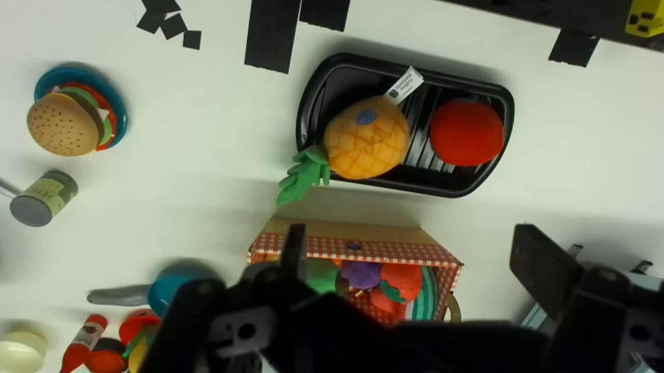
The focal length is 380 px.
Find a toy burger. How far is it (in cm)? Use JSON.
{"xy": [65, 124], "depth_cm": 39.1}
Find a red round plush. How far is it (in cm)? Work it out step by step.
Location: (466, 133)
Opposite edges: (429, 132), (503, 132)
Span in the image = 503 - 429 = 74 px
True span ≈ 8.0 cm
Distance from the camera = focal length · true span / span in the image = 380 · 8.0 / 74 = 41.1 cm
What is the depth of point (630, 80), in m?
0.464
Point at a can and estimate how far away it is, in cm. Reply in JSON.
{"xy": [43, 198], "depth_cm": 44.9}
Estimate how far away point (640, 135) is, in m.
0.505
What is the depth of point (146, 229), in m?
0.549
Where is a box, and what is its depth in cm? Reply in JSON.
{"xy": [384, 251], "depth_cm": 47.6}
